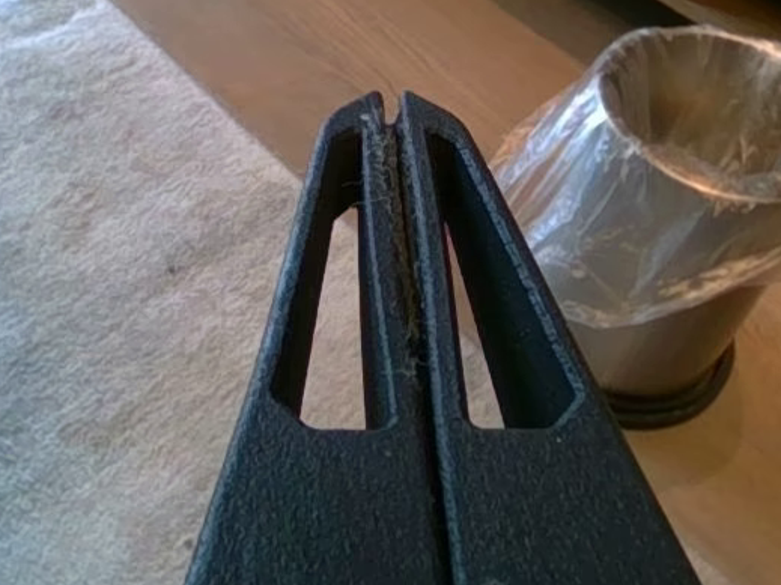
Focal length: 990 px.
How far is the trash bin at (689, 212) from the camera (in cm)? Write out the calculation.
Real size ~ 20.7 cm
Opposite edges: (575, 82), (760, 293)
Size in the image = sqrt((760 - 575)**2 + (293 - 82)**2) = 281 px
Depth = focal length * real size / size in the image = 990 * 20.7 / 281 = 72.9 cm
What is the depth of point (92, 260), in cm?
100.7
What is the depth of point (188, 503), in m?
0.834
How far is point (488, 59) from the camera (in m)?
1.266
